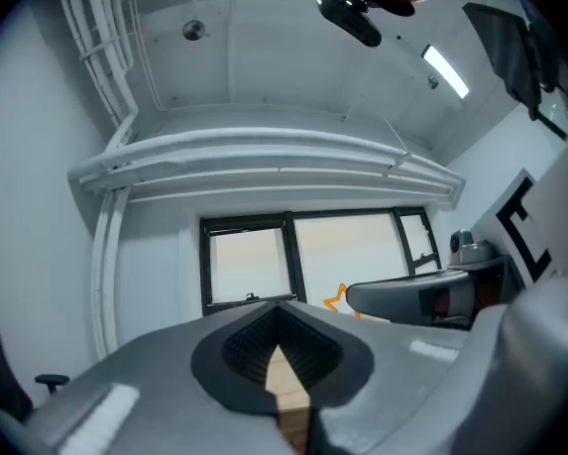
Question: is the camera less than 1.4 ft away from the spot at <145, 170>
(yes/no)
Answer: No.

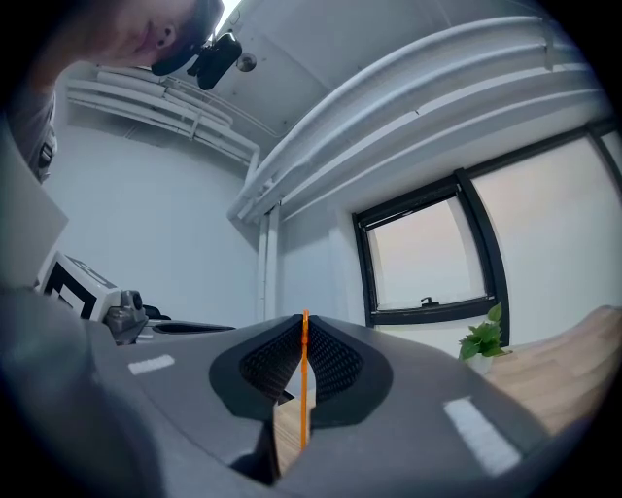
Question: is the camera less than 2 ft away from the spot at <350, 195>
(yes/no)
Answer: No.

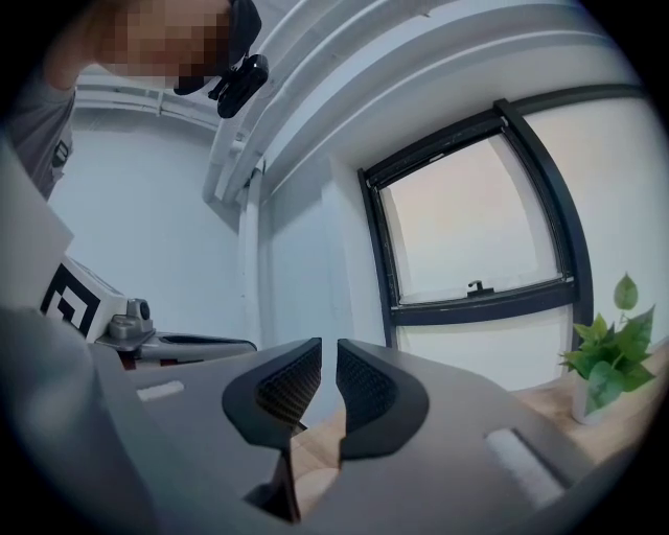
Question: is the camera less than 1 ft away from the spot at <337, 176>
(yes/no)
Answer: No.

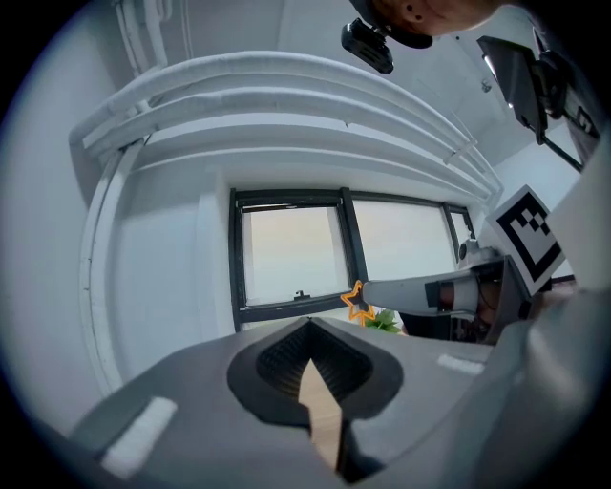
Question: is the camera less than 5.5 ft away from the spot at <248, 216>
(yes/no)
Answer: Yes.

